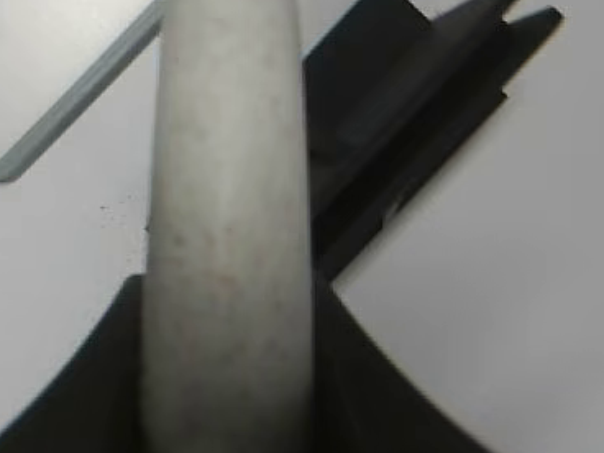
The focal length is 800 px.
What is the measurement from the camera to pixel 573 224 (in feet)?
1.259

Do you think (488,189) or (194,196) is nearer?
(194,196)

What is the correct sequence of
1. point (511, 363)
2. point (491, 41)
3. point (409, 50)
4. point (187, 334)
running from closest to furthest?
point (187, 334) < point (491, 41) < point (409, 50) < point (511, 363)

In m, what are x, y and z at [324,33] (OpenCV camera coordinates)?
(0.010, -0.087, 0.362)

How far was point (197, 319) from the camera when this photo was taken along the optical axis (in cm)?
8.7

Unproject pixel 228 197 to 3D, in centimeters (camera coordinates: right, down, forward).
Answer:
(-0.8, -0.3, 8.9)

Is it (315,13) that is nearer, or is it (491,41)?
(491,41)

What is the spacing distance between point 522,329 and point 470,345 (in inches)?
0.99

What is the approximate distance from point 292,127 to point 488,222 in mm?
298

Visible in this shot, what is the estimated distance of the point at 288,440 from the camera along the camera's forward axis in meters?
0.088

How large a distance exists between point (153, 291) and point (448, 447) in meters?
0.036

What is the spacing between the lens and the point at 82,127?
360mm

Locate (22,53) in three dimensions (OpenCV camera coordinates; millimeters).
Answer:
(-125, -77, 347)

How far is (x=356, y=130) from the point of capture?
0.920 ft

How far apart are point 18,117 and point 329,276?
15.8 centimetres

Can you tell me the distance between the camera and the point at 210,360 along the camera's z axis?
0.282ft

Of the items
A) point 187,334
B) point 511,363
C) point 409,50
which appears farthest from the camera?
point 511,363

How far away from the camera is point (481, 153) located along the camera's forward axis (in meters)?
0.376

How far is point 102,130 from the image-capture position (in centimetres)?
36.1

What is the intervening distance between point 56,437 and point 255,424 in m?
0.020

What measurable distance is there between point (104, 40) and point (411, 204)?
15.8 cm

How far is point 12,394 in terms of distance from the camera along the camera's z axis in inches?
14.71
